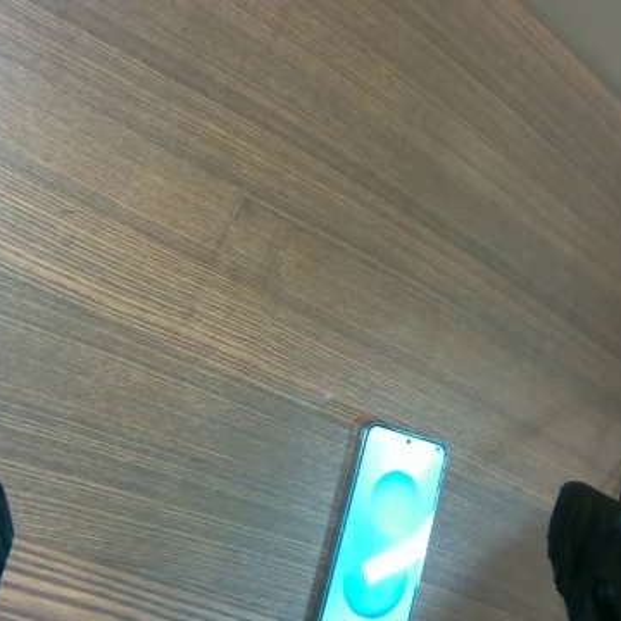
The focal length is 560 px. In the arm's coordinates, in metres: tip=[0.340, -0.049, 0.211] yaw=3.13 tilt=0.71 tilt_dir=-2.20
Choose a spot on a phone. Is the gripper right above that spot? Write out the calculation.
Phone: pixel (401, 457)
Where the gripper would land: (95, 412)
Error right in the picture ≈ 0.195 m
Error up in the picture ≈ -0.034 m
Picture right, in the arm's axes = (cos(yaw), sin(yaw)) = (cos(3.13), sin(3.13)) = (-1.000, 0.012)
Picture up, in the arm's axes = (-sin(yaw), cos(yaw)) = (-0.012, -1.000)
Move = error right · picture right + error up · picture up = 0.195 · (-1.000, 0.012) + (-0.034) · (-0.012, -1.000) = (-0.195, 0.036) m
New position = tip + move = (0.340, -0.049) + (-0.195, 0.036) = (0.145, -0.013) m
Length of the move = √((-0.195)² + 0.036²) = 0.198 m
Lined up (within 0.02 m)? 0.198 ≥ 0.02, so no
